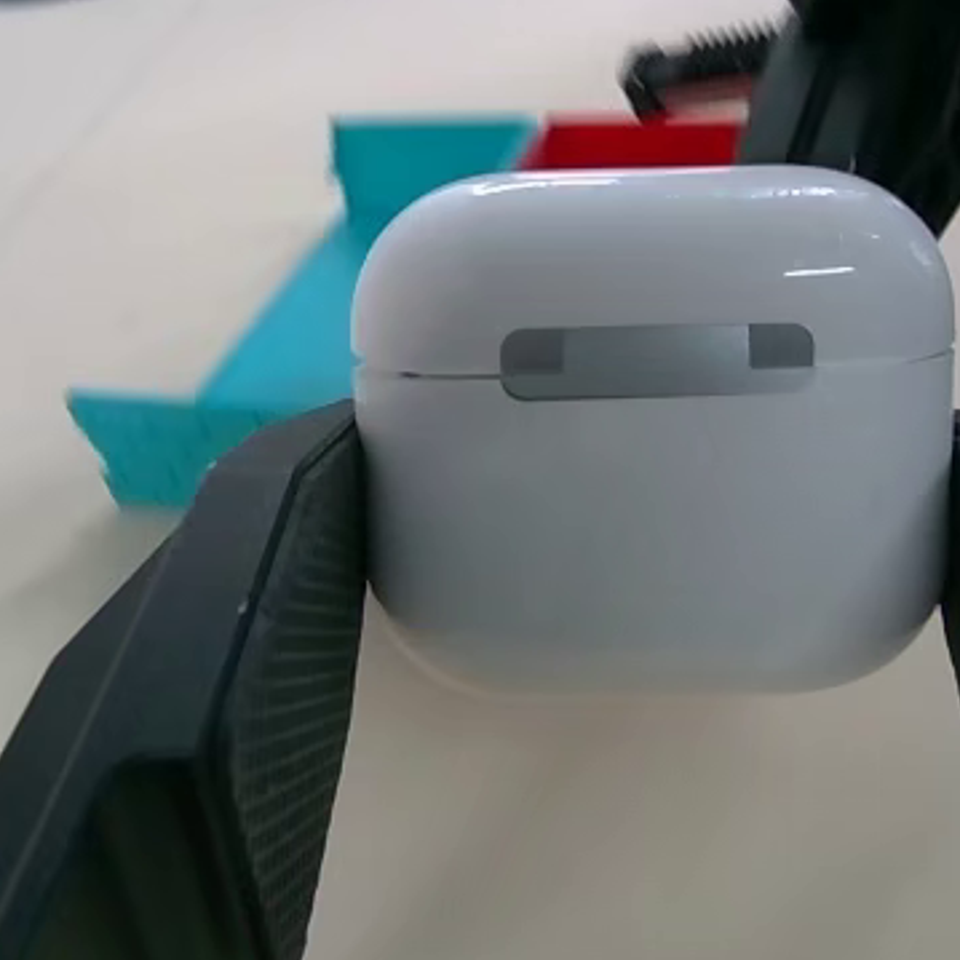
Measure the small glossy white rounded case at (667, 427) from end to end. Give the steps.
Physical size: about 5.1 cm
Edge pixels: (359, 427), (950, 427)
Size in pixels = 950 - 359 = 591 px
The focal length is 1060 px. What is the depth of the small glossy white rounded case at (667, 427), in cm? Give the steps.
Depth = focal length * physical size / size in pixels = 1060 * 5.1 / 591 = 9.1 cm
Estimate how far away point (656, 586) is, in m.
0.088
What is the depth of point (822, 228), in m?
0.087
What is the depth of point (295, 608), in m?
0.073
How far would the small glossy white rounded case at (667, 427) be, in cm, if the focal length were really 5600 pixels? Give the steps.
Depth = focal length * physical size / size in pixels = 5600 * 5.1 / 591 = 48.3 cm
